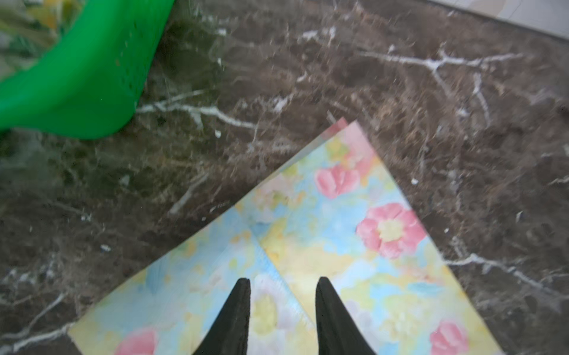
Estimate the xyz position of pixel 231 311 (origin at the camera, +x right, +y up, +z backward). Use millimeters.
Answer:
(-19, -46, -73)

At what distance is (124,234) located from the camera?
156mm

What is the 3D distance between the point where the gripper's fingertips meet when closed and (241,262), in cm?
7.6

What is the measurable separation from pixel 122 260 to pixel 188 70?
0.164 m

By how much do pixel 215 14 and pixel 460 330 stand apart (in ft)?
1.215

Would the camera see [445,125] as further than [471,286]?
Yes

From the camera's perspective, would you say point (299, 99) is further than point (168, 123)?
Yes

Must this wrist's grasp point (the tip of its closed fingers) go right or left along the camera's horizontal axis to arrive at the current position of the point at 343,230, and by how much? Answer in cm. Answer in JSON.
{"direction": "right", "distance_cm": 5.6}

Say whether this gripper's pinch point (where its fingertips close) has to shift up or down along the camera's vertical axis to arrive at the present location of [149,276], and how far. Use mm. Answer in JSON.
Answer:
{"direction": "down", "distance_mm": 20}

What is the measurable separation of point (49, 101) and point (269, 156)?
136 millimetres

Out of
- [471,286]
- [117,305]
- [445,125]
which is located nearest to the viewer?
[117,305]

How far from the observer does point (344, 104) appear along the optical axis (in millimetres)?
215

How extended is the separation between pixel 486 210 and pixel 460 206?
3.4cm

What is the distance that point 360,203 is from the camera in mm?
186

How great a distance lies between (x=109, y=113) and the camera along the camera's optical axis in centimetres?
13.8

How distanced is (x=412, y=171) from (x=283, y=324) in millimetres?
189

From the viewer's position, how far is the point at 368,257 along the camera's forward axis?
0.583ft

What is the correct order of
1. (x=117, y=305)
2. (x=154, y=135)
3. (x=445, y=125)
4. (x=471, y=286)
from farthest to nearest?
(x=445, y=125) → (x=471, y=286) → (x=154, y=135) → (x=117, y=305)

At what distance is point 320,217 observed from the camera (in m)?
0.178

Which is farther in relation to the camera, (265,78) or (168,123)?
(265,78)

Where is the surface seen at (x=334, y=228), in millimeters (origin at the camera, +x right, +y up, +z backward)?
(47, -43, -178)

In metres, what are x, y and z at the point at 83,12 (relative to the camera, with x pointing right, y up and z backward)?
(-0.086, 0.067, -0.086)

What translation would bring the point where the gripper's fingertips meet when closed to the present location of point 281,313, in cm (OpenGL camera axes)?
(0.0, -5.1, -6.3)

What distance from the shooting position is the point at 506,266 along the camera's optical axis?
8.29 inches

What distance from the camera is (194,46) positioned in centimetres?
19.7

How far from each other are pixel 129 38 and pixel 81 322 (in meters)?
0.186

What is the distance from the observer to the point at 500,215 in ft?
0.729
